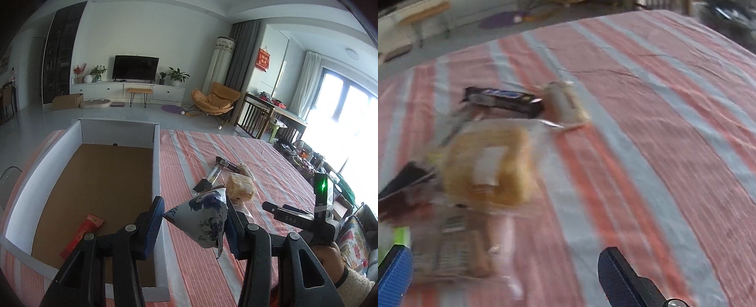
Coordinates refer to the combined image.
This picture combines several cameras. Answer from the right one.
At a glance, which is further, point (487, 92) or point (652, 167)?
point (487, 92)

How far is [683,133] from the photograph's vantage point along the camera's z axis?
29.9 cm

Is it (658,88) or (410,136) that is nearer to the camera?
(410,136)

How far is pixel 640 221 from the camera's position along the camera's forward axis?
0.734 ft

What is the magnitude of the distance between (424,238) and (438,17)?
2.682 metres

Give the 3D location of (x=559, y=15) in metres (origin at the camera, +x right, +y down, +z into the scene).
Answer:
(-0.010, -1.156, 2.119)

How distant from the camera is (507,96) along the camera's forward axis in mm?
331

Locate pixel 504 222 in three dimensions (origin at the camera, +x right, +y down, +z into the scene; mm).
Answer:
(-53, 60, 230)

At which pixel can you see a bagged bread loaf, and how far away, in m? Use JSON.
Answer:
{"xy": [491, 172], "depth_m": 0.201}

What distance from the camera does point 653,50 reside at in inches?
18.03

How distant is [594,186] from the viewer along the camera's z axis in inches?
10.02

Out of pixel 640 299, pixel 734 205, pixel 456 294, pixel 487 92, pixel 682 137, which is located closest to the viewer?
pixel 640 299

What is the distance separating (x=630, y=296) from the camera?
0.271 feet

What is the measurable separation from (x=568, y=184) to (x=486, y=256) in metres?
0.104

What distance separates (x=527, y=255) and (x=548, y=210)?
46mm

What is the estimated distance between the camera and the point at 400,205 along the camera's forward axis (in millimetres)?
231

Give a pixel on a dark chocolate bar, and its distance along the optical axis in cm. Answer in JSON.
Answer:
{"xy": [504, 101], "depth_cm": 32.9}

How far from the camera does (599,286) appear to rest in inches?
7.31

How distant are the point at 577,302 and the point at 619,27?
547 millimetres
